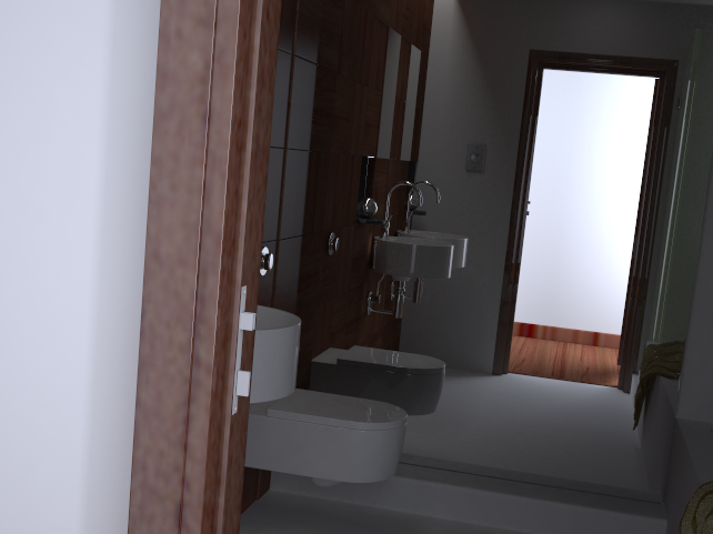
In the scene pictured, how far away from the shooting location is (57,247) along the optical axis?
3.53ft

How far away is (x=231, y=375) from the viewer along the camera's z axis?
102 cm

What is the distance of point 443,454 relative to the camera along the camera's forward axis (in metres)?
3.69

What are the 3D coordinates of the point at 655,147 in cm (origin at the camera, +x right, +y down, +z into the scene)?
(104, -42, 343)

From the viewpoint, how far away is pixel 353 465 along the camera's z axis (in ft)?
10.3

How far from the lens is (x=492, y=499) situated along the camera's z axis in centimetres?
350

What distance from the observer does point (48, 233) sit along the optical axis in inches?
42.4

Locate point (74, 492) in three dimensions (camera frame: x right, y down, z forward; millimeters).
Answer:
(-314, 252, 1097)

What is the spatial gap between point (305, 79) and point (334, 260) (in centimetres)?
68

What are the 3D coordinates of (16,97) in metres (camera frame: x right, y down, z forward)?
(-0.36, -0.18, 1.07)

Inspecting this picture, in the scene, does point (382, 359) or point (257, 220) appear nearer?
point (257, 220)

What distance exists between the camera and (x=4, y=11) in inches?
41.9

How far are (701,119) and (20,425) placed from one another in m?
2.85

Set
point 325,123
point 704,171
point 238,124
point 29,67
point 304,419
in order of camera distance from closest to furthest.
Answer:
point 238,124 < point 29,67 < point 304,419 < point 704,171 < point 325,123

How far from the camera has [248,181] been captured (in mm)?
1001

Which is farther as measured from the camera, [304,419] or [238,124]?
[304,419]

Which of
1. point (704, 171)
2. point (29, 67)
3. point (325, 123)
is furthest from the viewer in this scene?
point (325, 123)

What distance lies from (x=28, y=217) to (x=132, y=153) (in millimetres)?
142

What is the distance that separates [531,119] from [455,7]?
0.48 metres

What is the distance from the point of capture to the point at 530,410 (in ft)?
11.8

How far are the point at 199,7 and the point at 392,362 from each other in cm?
283

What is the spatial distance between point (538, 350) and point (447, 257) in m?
0.48

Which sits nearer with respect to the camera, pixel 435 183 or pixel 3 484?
pixel 3 484
